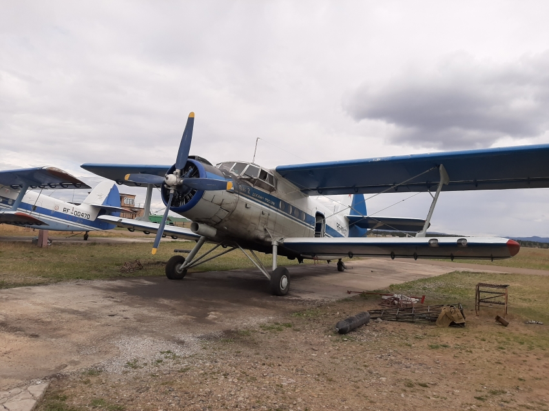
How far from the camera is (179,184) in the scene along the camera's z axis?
26.2 feet

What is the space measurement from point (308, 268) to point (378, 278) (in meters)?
4.12

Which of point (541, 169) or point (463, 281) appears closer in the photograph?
point (541, 169)

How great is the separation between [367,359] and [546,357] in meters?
2.99

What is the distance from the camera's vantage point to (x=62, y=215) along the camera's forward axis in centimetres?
2397

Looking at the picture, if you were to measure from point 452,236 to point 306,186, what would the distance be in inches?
197

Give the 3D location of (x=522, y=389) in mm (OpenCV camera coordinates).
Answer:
(2975, 2205, 4043)

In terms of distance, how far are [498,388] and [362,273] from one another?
44.0 feet

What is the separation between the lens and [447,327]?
22.4 feet

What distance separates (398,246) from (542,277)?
14.0 meters

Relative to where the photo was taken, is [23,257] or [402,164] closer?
[402,164]

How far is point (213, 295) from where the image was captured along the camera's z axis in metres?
8.82

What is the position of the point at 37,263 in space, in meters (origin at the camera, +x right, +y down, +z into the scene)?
(-8.60, 2.11, 12.23)

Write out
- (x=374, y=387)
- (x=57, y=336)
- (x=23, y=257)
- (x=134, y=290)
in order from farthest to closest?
(x=23, y=257), (x=134, y=290), (x=57, y=336), (x=374, y=387)

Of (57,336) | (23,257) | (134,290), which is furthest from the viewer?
(23,257)

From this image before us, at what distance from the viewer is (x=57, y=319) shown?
5715 mm

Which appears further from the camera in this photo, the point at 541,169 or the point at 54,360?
the point at 541,169

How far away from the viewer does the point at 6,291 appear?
297 inches

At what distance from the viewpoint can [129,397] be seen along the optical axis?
129 inches

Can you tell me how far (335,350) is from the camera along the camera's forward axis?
5.12m

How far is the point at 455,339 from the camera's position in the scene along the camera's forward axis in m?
6.02

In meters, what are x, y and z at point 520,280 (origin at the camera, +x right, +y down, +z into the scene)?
(11.65, 3.57, 15.96)

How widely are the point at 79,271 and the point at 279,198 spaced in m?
7.13
